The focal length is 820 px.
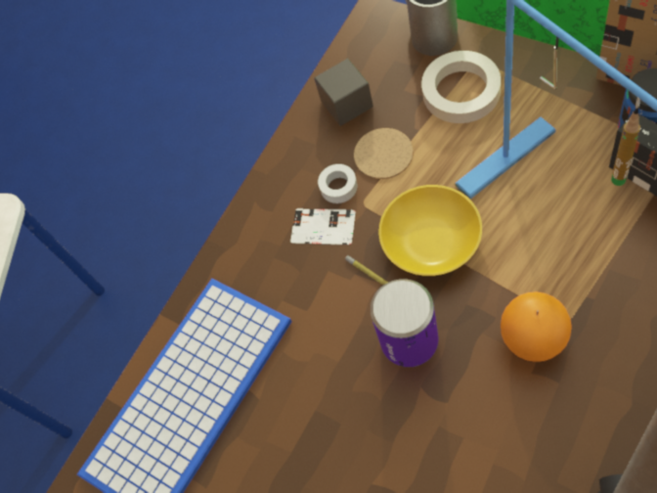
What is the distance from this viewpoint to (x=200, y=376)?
106.2cm

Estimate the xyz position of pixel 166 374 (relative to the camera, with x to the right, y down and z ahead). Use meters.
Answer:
(-0.210, 0.165, 1.071)

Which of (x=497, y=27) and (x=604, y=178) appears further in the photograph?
(x=497, y=27)

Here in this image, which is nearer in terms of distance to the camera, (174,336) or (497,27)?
(174,336)

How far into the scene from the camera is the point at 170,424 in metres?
1.036

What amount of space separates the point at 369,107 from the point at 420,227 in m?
0.220

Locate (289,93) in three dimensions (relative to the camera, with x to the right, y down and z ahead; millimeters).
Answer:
(-112, -446, 2401)

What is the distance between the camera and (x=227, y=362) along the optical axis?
3.480ft

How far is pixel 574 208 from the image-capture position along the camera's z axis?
109.3 cm

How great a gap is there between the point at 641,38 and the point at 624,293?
33.9cm

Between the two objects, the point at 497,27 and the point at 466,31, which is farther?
the point at 497,27

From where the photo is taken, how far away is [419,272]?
1060 mm

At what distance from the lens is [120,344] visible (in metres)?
2.118

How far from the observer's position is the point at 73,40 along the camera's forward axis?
2650mm

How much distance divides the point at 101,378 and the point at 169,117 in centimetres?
79.9

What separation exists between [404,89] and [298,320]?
0.395 metres

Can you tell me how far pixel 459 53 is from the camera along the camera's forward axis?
3.990 ft
